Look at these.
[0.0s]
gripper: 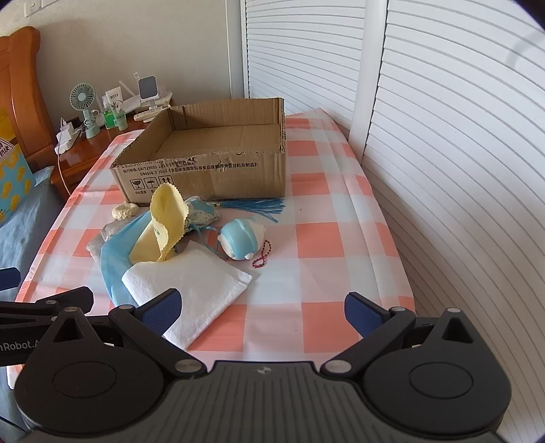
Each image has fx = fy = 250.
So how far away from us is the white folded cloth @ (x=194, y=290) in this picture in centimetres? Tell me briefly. Looks like 24.6 centimeters.
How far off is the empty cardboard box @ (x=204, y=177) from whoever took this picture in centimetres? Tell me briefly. It's about 32.8 centimeters away.
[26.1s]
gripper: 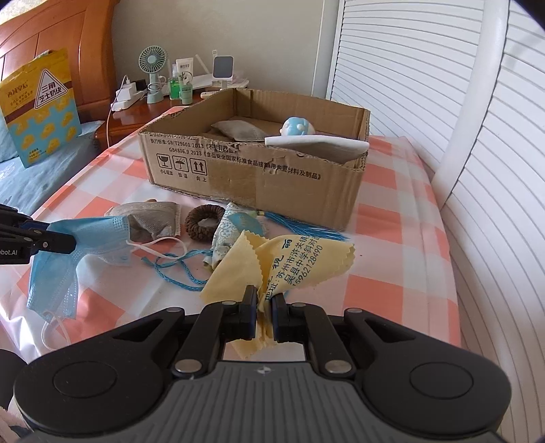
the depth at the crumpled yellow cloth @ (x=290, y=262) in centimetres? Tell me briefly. Roughly 13.6 centimeters from the viewpoint.
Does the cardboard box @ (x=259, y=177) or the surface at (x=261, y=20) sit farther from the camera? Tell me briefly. It's the surface at (x=261, y=20).
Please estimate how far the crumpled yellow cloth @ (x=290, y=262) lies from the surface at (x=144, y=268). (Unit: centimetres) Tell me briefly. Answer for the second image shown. The distance is about 15.2 centimeters.
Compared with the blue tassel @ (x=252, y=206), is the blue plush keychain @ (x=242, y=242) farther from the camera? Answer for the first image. Nope.
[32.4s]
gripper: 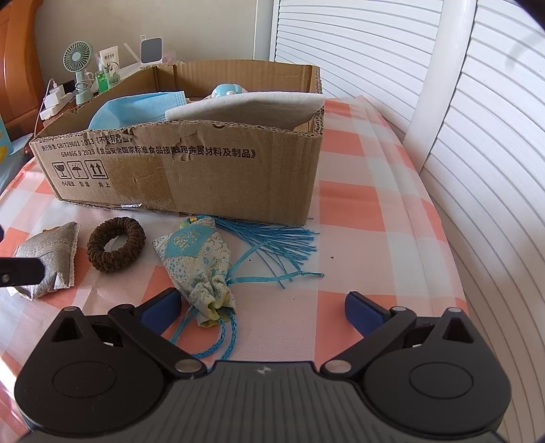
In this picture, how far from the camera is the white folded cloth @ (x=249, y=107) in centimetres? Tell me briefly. Maybe 13.7 centimeters.
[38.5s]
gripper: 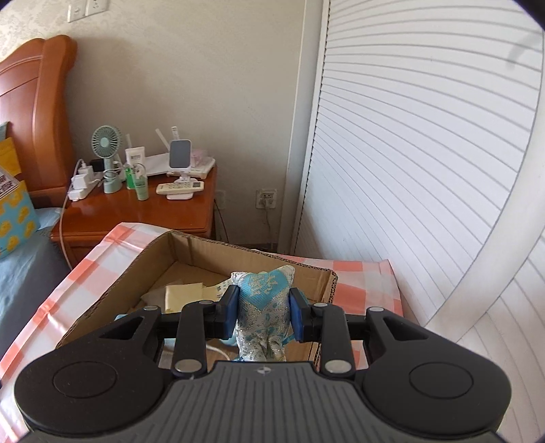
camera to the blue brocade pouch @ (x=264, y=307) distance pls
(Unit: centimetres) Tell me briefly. 12.2 centimeters, roughly.
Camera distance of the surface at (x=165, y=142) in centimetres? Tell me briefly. It's about 79.5 centimeters away.
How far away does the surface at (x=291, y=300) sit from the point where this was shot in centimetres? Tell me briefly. The camera is 12.3 centimeters from the surface at (x=291, y=300).
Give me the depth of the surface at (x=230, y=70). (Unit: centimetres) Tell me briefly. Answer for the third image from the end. 67.5 centimeters from the camera.
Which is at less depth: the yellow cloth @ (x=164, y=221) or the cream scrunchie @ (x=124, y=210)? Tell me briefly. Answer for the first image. It's the yellow cloth.
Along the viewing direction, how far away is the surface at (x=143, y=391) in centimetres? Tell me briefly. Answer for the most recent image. I'd estimate 4.4 centimeters.
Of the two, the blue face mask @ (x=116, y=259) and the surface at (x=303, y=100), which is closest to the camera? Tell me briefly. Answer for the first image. The blue face mask @ (x=116, y=259), by the look of it.
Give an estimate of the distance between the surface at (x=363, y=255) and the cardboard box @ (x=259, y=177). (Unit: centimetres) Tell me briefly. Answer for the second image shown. Straight line: 12.8 centimeters.
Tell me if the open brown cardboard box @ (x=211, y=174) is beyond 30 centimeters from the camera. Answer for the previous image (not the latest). Nope.
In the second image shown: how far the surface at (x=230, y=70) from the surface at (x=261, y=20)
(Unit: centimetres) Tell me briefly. Somewhere around 32.6 centimeters.
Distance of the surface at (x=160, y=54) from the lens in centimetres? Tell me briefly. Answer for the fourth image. Roughly 63.5 centimeters from the viewpoint.
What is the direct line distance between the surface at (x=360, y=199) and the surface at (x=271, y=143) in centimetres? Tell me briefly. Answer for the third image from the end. About 14.7 centimeters, straight-line.
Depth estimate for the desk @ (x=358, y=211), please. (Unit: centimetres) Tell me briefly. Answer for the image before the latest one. The camera is 20.2 centimeters from the desk @ (x=358, y=211).
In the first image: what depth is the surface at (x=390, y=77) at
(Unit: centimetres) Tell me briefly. That's 32.4 centimeters.
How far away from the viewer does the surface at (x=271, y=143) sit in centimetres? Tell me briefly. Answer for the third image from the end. 21.7 centimeters or so.
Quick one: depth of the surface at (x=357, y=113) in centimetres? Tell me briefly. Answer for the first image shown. Roughly 43.7 centimeters from the viewpoint.
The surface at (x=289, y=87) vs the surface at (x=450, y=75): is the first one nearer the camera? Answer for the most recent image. Nope.
